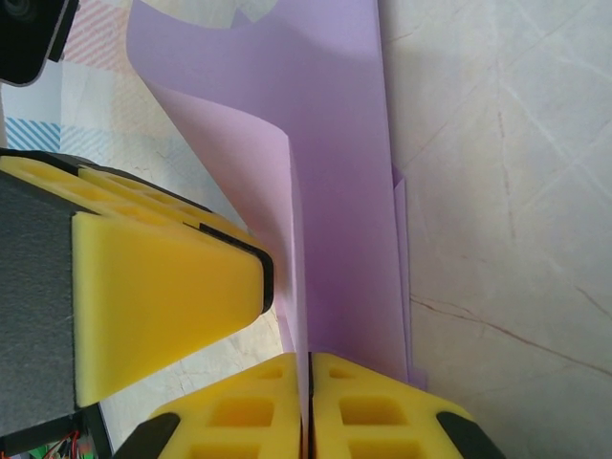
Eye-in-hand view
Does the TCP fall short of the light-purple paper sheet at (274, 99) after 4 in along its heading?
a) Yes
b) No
b
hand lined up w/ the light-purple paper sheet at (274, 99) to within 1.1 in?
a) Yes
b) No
b
